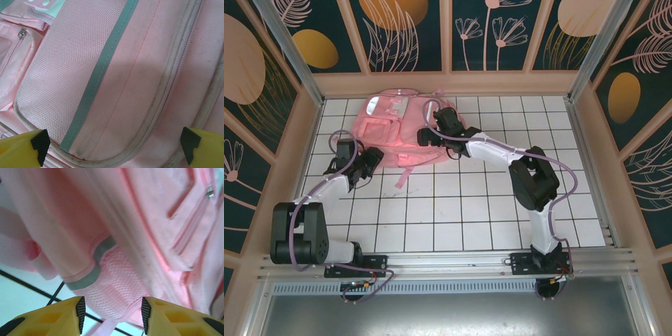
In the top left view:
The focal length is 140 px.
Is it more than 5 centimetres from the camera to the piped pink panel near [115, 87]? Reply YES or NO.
YES
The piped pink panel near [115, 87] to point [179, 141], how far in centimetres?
6.5
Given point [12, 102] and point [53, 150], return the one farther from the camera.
point [12, 102]
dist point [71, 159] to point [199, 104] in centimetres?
10.9
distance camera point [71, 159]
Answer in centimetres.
11.0
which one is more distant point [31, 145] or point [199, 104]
point [199, 104]
